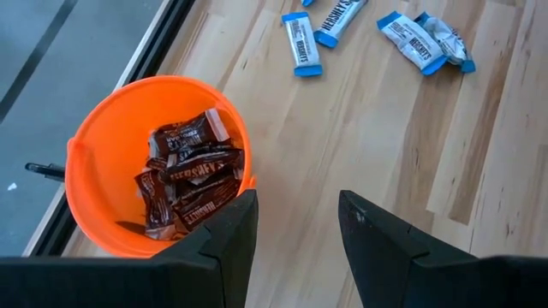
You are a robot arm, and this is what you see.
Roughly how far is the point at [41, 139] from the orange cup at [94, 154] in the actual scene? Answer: Roughly 148.3 cm
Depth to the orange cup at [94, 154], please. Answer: Roughly 24.0 cm
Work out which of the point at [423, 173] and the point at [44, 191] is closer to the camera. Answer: The point at [423, 173]
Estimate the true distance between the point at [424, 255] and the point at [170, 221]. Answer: Roughly 23.3 cm
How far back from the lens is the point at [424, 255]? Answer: Roughly 6.0 cm
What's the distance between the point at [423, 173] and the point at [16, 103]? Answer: Roughly 188.1 cm
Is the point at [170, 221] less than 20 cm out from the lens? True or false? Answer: False
